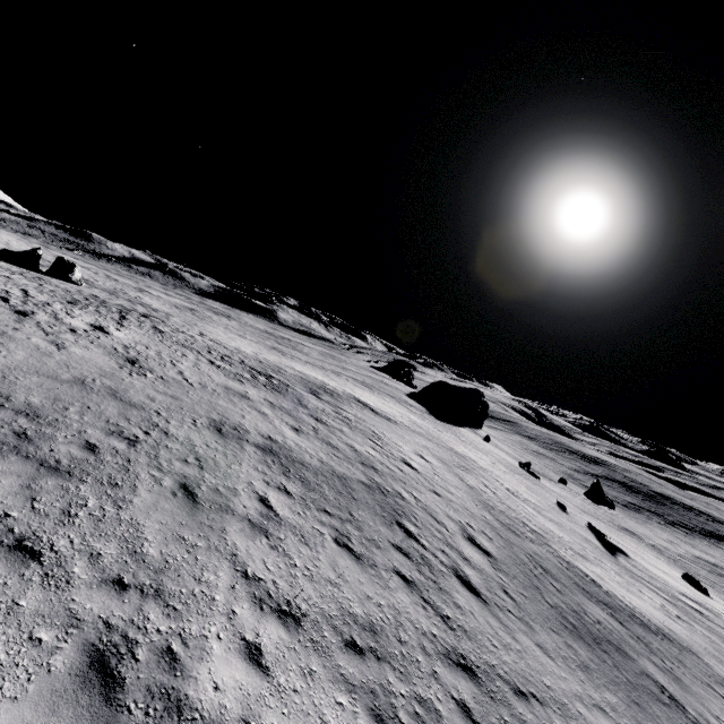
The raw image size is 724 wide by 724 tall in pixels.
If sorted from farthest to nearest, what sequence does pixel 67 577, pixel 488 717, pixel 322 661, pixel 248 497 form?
pixel 248 497
pixel 488 717
pixel 322 661
pixel 67 577

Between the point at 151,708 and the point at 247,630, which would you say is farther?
the point at 247,630

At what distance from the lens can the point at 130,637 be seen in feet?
15.7

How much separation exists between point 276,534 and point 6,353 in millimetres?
9957

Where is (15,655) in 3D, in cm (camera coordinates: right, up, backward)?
(-390, -330, -407)

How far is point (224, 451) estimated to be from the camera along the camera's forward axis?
1075cm

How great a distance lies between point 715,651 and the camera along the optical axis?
1602 centimetres

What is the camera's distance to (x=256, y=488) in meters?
9.70

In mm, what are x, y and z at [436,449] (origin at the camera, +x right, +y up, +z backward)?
(5200, -6153, -25406)

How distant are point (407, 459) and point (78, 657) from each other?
16142 mm

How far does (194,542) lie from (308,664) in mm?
2929

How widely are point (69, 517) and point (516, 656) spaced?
10184 mm

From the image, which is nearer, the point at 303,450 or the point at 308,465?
the point at 308,465

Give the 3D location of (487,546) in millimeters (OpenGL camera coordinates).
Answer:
(4762, -7045, -13789)

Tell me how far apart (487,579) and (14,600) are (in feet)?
38.0

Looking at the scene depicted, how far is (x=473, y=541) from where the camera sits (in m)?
13.6

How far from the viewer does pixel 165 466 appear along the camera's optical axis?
8766mm

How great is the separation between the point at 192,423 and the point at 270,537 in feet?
17.3

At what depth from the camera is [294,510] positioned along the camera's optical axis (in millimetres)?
9656

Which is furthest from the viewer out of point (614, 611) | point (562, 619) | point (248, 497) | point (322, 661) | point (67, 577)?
point (614, 611)

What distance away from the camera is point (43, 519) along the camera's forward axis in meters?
5.87

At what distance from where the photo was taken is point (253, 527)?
26.6 ft

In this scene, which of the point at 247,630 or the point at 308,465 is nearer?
the point at 247,630
